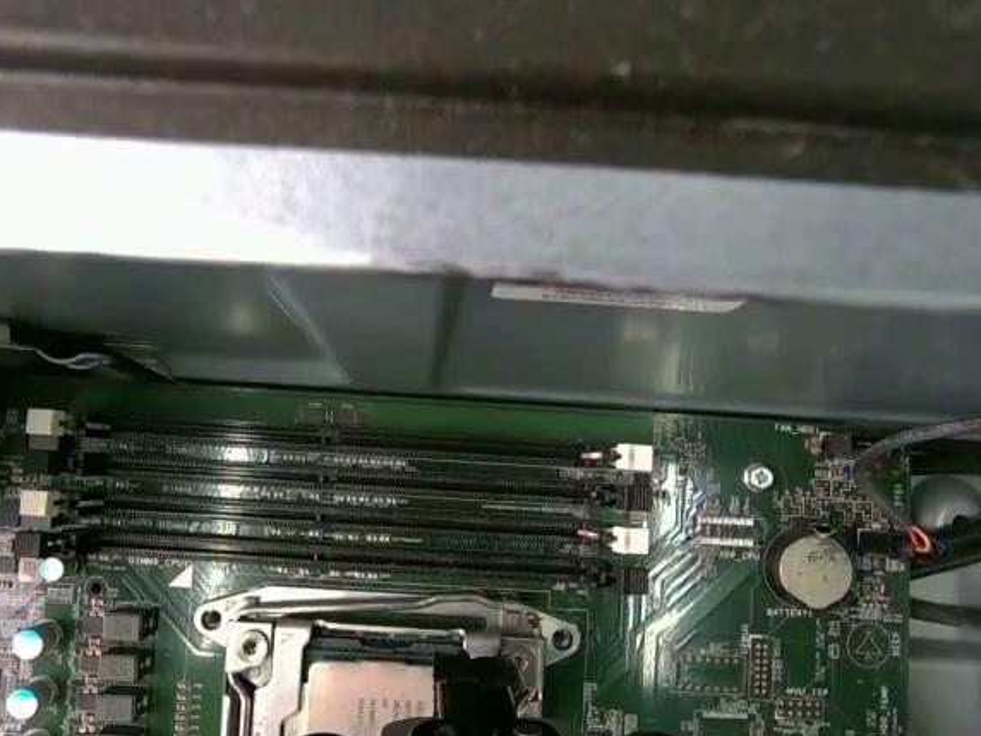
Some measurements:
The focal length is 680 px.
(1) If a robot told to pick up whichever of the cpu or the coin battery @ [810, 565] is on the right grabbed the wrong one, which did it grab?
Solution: The cpu.
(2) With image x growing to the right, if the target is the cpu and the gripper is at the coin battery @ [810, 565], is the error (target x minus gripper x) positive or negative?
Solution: Negative.
